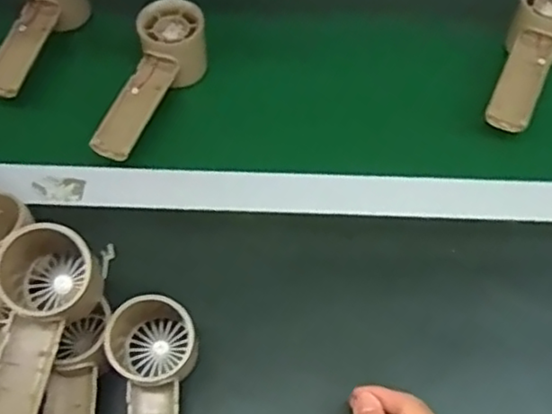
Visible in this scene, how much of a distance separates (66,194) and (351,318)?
0.260m

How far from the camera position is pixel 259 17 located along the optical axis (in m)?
0.674

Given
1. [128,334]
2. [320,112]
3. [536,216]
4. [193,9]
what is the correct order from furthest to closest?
[320,112] → [193,9] → [536,216] → [128,334]

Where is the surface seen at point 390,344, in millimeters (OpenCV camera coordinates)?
(90, 109, 500)

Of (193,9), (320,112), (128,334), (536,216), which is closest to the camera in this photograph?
(128,334)

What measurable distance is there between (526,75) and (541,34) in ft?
0.166

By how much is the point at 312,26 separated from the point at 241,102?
120 millimetres

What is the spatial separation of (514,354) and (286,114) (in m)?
0.323

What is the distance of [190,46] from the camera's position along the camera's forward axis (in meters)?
0.582

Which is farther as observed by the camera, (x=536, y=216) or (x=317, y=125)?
(x=317, y=125)

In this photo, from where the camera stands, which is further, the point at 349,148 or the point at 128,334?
the point at 349,148

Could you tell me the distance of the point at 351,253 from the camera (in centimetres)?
53.0

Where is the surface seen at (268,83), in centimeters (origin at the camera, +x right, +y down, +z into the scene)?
(-0.8, -12.1, 65.7)

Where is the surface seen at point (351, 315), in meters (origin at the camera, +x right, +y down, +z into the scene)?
(0.060, 0.088, 0.512)

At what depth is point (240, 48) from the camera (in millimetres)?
654

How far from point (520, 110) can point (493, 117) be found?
0.025 m

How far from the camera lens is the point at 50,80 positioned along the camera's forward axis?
2.173 ft

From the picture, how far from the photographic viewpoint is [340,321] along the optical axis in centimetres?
51.1

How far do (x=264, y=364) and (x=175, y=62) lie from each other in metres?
0.276

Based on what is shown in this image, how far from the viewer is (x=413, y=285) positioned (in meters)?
0.514

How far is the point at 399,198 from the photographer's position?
21.64 inches

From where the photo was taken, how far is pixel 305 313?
51.3cm
